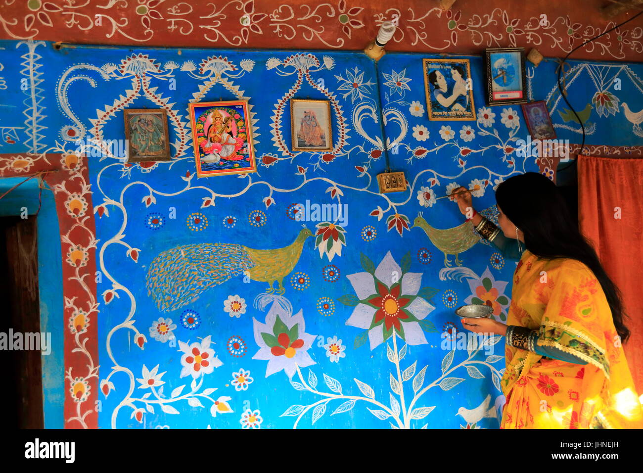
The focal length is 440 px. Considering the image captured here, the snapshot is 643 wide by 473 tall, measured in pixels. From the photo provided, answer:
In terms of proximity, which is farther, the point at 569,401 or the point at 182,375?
the point at 182,375

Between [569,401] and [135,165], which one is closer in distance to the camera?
[569,401]

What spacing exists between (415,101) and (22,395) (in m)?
2.31

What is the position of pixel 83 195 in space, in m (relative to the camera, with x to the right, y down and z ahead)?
(-1.03, -0.18, 1.89)

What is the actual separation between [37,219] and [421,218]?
5.70 feet

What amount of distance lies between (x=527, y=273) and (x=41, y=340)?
6.78 ft

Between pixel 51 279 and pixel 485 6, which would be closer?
pixel 51 279

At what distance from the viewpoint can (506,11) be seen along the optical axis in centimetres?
229

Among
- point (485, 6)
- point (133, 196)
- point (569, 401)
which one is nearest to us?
point (569, 401)

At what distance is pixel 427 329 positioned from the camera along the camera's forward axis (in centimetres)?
212

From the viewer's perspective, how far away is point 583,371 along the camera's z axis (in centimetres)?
163

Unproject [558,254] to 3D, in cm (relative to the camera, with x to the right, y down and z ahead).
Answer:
(90, 7, 166)

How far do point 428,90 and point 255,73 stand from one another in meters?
0.85

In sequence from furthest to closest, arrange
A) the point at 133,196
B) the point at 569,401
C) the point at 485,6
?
the point at 485,6 → the point at 133,196 → the point at 569,401

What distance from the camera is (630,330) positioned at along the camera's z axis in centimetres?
227

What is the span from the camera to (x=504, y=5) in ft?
7.52

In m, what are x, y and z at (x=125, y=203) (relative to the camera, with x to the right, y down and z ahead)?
(-0.86, -0.15, 1.91)

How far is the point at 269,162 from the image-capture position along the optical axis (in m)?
2.04

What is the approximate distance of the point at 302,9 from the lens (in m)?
2.10

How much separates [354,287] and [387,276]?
0.17 metres

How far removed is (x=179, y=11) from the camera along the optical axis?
1983 millimetres

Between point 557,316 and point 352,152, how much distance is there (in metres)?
1.12
